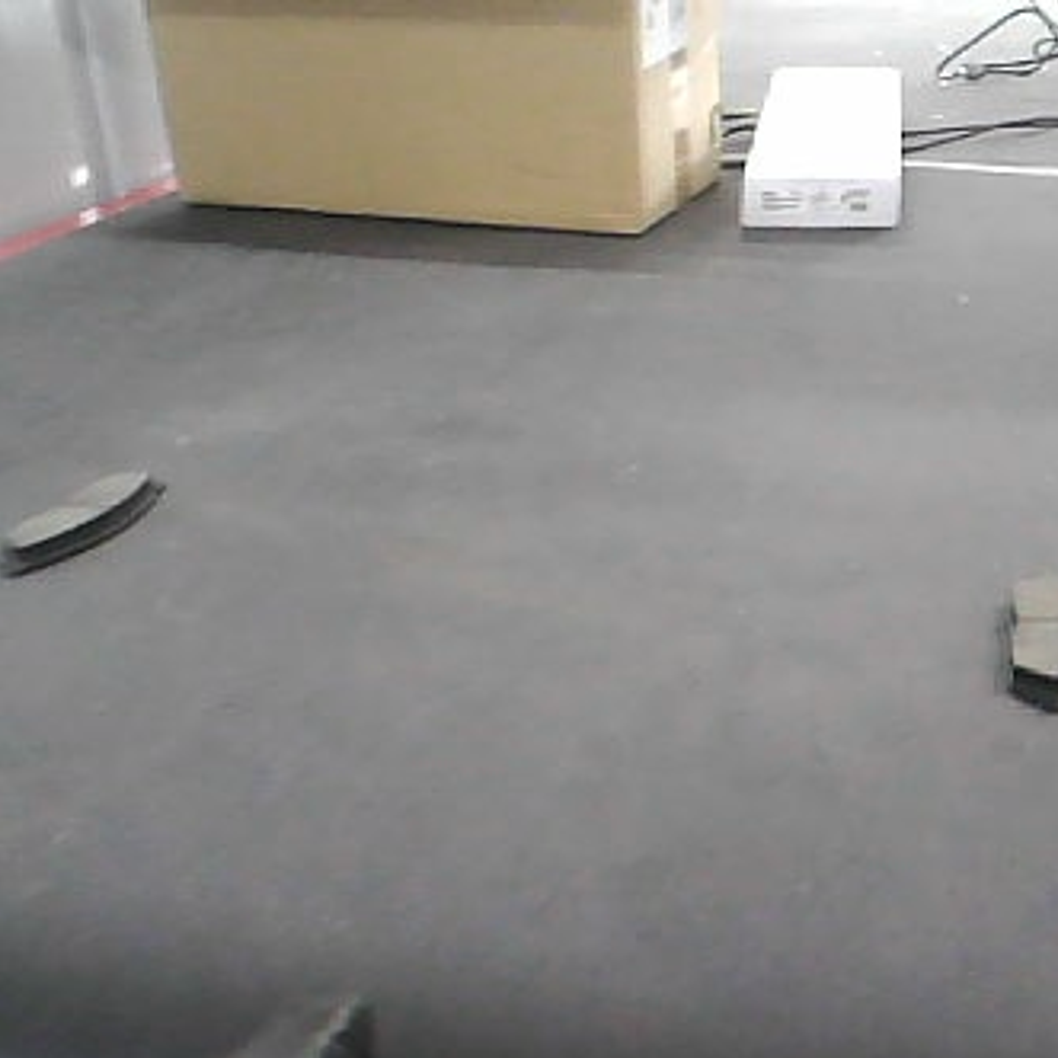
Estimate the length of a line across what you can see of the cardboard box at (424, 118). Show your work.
Actual span ≈ 49.8 cm
Endpoints: (167, 118), (717, 118)
Apparent span = 717 - 167 = 550 px
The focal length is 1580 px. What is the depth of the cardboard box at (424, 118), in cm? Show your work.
Distance from the camera = focal length × actual span / apparent span = 1580 × 49.8 / 550 = 143.1 cm
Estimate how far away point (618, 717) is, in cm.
66.6
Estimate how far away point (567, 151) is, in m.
1.360
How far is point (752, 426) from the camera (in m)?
0.974
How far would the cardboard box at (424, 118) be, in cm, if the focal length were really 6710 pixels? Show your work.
Distance from the camera = focal length × actual span / apparent span = 6710 × 49.8 / 550 = 607.6 cm
